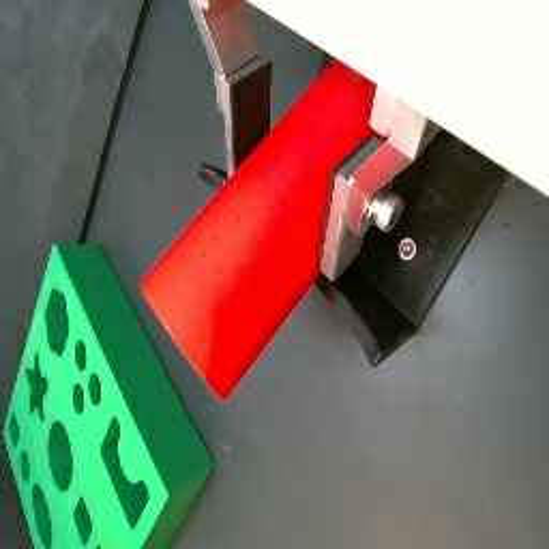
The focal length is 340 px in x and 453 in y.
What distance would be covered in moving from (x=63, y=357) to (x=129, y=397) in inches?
4.11

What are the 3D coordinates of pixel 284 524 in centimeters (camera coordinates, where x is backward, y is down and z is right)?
(-24.7, 13.7, 1.2)

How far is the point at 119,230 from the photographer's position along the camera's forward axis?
1.187 feet

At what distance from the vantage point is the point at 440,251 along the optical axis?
7.12 inches

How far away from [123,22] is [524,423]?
0.393m

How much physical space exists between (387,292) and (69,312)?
0.955ft

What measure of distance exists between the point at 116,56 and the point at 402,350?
0.332 metres

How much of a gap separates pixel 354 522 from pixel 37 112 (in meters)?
0.402

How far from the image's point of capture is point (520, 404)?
0.167 m

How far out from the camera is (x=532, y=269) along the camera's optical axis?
0.164 meters

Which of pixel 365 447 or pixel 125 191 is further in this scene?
pixel 125 191

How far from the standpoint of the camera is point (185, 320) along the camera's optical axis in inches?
4.65

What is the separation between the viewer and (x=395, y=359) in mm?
201

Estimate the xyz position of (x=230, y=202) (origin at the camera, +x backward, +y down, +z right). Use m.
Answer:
(-0.129, -0.021, -0.014)

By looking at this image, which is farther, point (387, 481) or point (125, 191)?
point (125, 191)

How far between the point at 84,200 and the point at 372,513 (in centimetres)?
36.6

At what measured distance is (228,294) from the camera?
0.121 m

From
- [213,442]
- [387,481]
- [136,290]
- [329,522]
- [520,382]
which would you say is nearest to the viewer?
[520,382]

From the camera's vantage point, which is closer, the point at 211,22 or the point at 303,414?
the point at 211,22

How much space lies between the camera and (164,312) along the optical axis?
11.8cm

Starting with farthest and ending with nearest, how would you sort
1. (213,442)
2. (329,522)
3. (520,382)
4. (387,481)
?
(213,442), (329,522), (387,481), (520,382)

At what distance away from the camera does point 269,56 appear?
9.85 inches

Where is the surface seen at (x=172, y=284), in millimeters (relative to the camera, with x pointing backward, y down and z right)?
(-121, 2, -34)
